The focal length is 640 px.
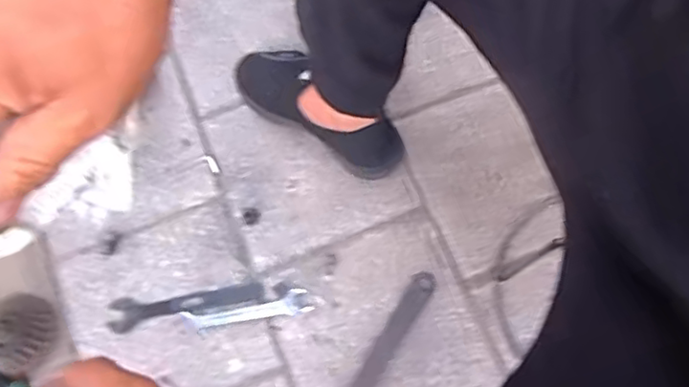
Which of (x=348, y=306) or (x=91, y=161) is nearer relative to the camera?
(x=91, y=161)

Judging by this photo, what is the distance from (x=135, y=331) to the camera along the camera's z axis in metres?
0.827

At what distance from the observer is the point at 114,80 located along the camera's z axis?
0.857 ft

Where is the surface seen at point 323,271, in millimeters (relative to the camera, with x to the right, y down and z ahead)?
(-27, 103, 843)

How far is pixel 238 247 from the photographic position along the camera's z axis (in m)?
0.863

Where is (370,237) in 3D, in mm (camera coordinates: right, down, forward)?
(35, 59, 856)

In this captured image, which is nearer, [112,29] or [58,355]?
[112,29]

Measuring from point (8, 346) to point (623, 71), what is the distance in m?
0.764

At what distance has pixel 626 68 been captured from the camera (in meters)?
0.385

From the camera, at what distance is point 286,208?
2.879 feet

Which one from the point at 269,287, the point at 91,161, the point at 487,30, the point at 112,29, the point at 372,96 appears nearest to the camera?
the point at 112,29

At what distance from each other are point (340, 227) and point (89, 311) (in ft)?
1.142

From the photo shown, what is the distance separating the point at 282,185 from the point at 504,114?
0.328 m

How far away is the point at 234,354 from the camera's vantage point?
32.06 inches

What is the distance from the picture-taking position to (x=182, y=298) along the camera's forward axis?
0.840 meters

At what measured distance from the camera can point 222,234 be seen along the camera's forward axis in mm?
871

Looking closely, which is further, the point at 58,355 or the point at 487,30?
the point at 58,355

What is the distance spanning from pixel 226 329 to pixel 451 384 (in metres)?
0.292

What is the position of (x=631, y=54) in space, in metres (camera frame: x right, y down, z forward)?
(0.171, -0.083, 0.380)

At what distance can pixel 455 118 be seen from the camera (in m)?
0.905

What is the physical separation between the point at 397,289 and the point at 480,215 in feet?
0.499

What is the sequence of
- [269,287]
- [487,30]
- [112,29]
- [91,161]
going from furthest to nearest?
[269,287] → [487,30] → [91,161] → [112,29]

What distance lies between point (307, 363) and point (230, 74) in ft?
1.424
